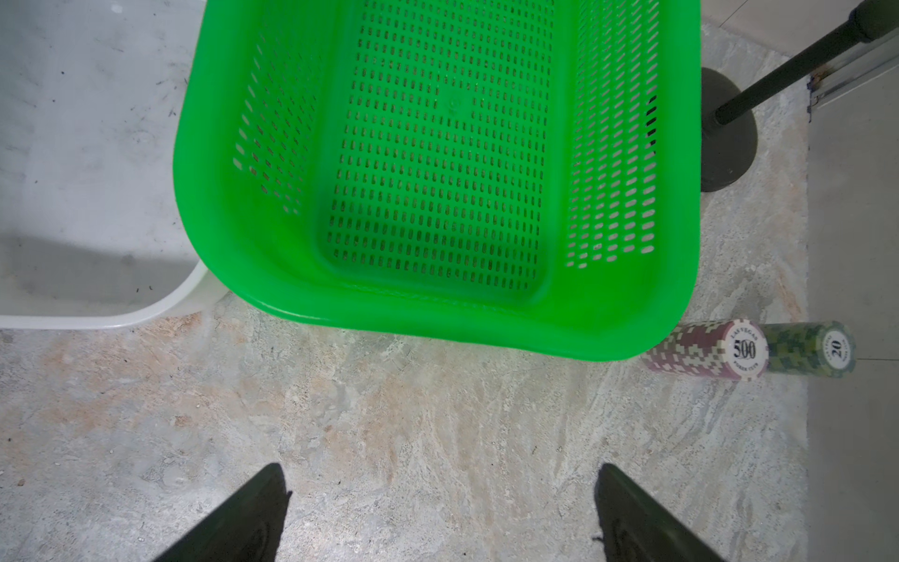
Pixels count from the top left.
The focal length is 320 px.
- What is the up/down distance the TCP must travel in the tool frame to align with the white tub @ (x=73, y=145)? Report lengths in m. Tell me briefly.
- Go 0.079m up.
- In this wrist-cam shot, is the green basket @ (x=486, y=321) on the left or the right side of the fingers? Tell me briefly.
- The answer is right.
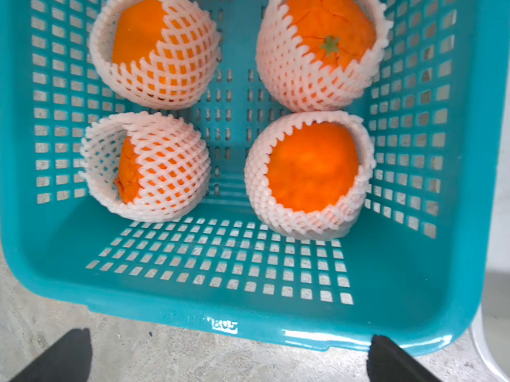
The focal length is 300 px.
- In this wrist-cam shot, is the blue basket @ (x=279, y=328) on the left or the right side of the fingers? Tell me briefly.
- The answer is right.
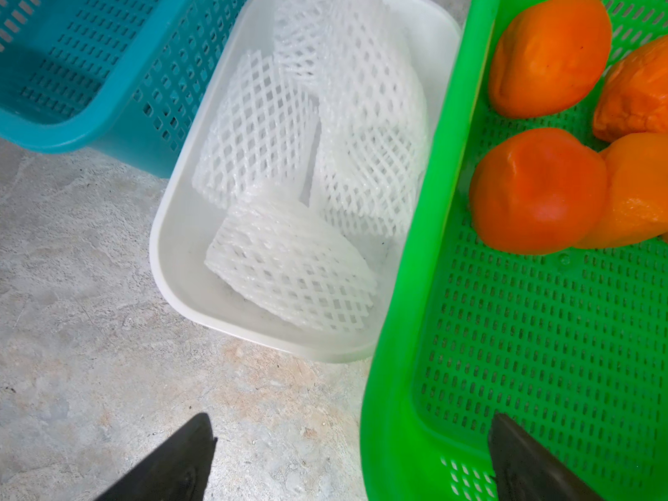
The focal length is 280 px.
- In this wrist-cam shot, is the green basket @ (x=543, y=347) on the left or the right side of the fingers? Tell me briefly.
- The answer is right.
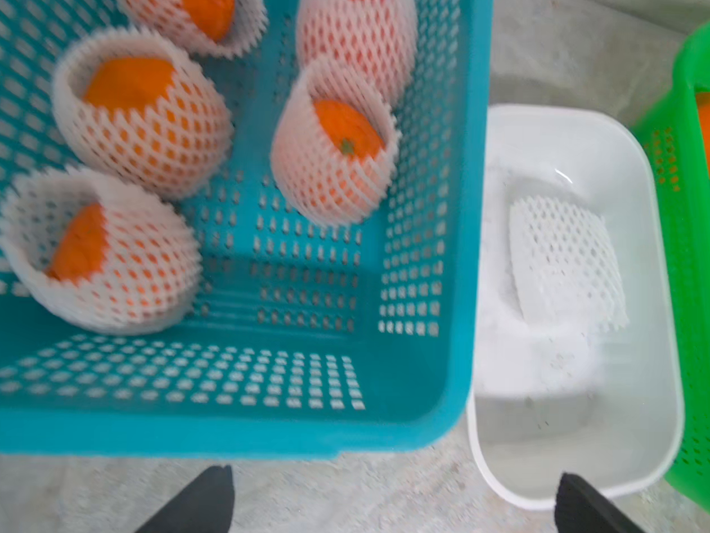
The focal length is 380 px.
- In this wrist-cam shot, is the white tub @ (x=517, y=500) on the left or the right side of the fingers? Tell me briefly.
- The answer is right.
